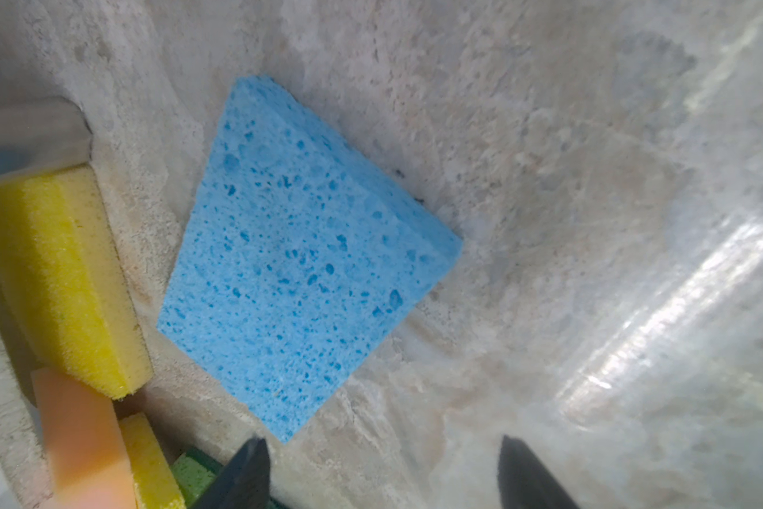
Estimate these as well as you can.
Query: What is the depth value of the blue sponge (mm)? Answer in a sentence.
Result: The camera is 123 mm from the blue sponge.
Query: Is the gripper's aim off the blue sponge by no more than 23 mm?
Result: No
